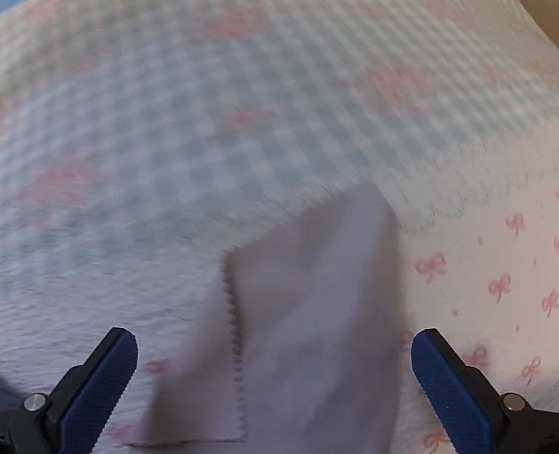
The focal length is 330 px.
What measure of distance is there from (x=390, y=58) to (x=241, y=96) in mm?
104

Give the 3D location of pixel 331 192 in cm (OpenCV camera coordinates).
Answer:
(2.3, -1.6, 14.5)

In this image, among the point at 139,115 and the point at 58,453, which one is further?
the point at 139,115

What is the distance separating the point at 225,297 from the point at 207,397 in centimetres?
4.2

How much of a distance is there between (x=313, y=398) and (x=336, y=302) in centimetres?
4.0

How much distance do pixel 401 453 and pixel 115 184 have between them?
0.591ft

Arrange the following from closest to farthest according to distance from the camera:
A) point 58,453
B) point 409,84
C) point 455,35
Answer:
point 58,453, point 409,84, point 455,35

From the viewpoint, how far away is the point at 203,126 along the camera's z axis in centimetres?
15.8

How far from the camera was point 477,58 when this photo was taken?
197 mm

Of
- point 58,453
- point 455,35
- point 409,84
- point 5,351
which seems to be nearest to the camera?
point 58,453

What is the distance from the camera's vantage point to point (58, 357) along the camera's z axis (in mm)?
115

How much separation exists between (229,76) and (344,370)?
0.16 m

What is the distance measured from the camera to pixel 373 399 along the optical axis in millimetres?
111

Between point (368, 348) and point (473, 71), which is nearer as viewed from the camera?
point (368, 348)

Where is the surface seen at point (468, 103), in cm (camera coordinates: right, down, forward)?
(12.3, -8.1, 17.4)

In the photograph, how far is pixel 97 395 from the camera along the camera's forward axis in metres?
0.07

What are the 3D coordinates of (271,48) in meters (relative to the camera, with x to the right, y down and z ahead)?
(-0.005, -0.113, 0.182)

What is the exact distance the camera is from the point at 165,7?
0.626 feet

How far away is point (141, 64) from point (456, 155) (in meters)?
0.20

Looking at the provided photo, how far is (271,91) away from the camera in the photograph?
168mm

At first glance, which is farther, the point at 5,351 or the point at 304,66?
the point at 304,66

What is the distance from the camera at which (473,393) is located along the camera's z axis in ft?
0.22

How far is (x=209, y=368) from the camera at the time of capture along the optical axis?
11.6 cm
